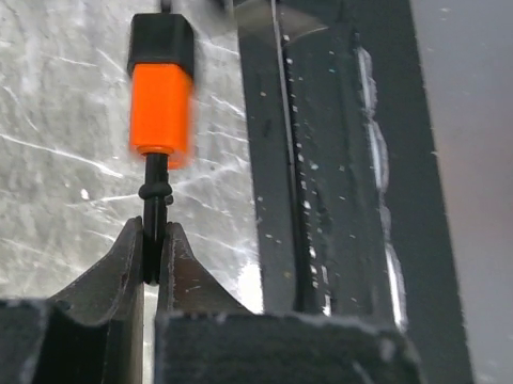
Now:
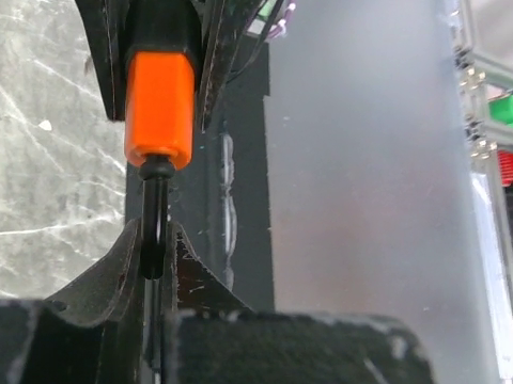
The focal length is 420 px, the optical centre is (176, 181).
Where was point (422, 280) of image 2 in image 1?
out of view
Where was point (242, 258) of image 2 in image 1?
[399, 193]
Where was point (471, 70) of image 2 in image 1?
out of view
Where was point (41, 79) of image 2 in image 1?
hidden
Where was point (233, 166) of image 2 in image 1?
[374, 86]
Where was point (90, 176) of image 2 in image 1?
[207, 126]
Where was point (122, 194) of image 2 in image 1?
[244, 140]
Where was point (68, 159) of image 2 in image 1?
hidden
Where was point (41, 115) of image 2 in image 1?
hidden
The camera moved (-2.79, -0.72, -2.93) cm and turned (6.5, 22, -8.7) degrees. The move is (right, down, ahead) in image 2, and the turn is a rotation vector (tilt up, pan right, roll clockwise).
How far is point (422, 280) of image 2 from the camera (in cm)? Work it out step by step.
Match in image 1: out of view, so can't triangulate
Depth ~ 52.3 cm
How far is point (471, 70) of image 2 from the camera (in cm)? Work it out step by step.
Match in image 1: out of view, so can't triangulate
Depth ~ 65.4 cm
